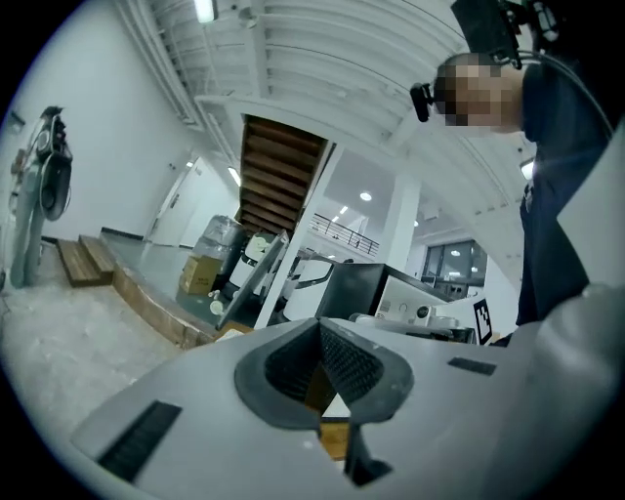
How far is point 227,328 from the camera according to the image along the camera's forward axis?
573 mm

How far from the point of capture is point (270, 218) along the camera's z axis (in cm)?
293.7

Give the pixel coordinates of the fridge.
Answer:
[356, 290]

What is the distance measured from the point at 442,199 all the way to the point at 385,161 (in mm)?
1006

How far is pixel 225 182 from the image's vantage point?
361.9cm

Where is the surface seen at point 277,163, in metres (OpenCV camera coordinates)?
(-0.596, -1.362, 2.146)

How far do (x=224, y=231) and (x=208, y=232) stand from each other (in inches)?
9.41

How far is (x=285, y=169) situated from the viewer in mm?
2158

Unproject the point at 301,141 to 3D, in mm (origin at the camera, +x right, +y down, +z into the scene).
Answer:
(-190, -1491, 1784)

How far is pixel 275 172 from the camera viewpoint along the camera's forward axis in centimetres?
226.2

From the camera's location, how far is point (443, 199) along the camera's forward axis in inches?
63.76

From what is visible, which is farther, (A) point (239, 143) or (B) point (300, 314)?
(A) point (239, 143)

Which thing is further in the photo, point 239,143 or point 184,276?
point 239,143

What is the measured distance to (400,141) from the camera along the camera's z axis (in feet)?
4.217

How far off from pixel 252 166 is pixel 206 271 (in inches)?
74.46

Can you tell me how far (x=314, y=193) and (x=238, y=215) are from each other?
2.237 metres

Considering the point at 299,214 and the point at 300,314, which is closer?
the point at 300,314

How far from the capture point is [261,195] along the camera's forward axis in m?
2.715
